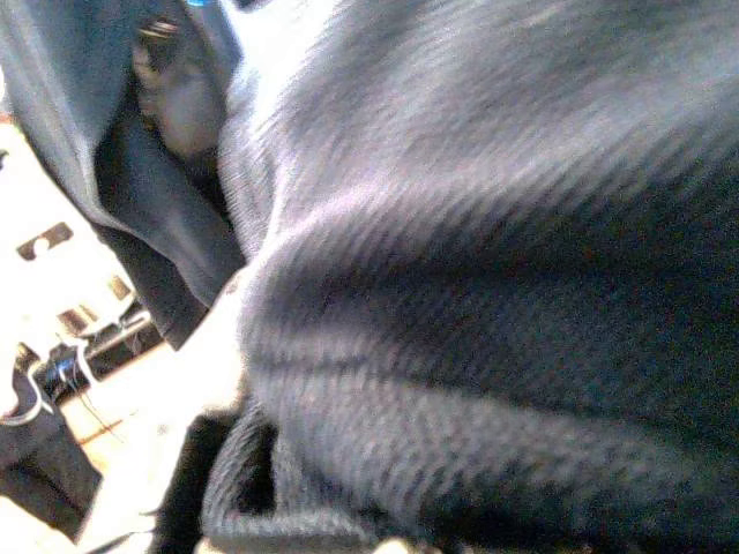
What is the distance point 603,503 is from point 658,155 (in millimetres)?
37

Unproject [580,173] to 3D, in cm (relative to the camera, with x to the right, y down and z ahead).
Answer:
(2.2, -1.0, 4.9)

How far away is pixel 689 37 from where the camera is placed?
0.05m

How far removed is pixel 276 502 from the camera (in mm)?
55

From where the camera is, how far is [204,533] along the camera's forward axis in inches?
2.18

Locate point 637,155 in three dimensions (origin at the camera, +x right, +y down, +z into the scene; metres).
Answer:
(0.026, -0.012, 0.045)

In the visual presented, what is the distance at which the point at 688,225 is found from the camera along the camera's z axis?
1.93 inches

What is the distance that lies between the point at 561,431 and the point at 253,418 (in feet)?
0.12

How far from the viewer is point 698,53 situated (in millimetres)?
44

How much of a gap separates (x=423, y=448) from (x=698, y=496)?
0.098 feet

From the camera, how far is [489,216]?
0.171 ft

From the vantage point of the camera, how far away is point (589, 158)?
48mm

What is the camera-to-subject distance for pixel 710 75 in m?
0.04

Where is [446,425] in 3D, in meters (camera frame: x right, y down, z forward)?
(0.009, 0.018, 0.054)

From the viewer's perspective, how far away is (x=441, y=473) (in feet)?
0.17

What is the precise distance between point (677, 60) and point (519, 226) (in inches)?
0.84
